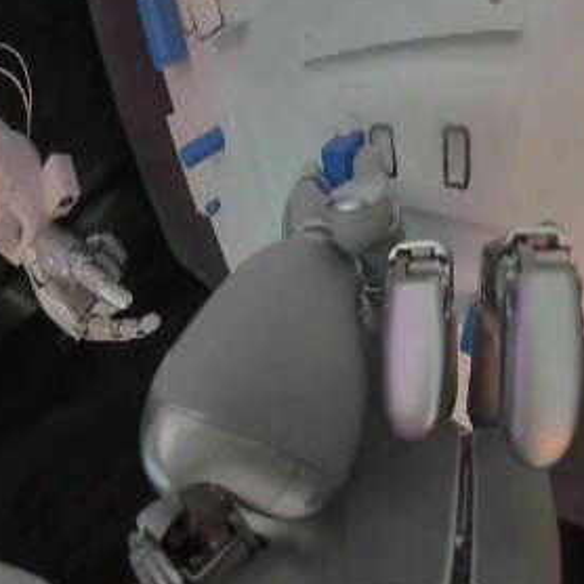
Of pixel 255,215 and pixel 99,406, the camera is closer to pixel 255,215.
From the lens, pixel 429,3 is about 75 mm away.
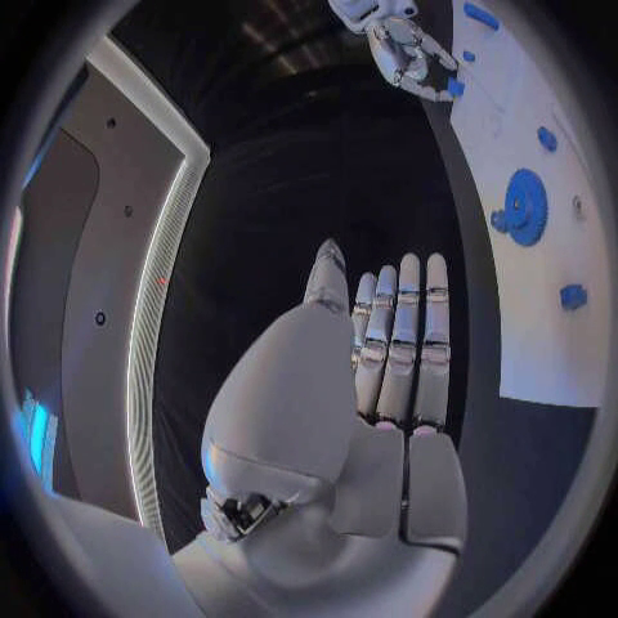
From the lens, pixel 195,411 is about 654 mm away.
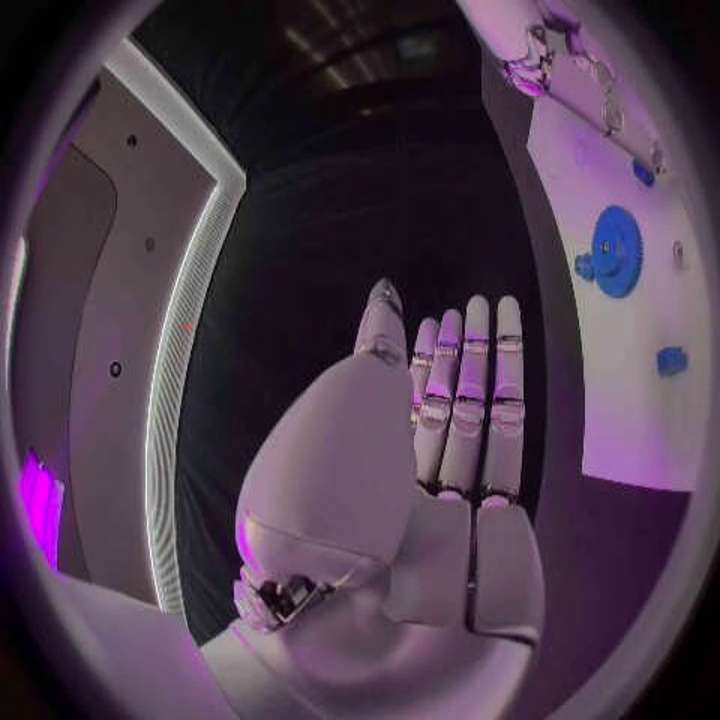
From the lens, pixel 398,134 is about 775 mm away.
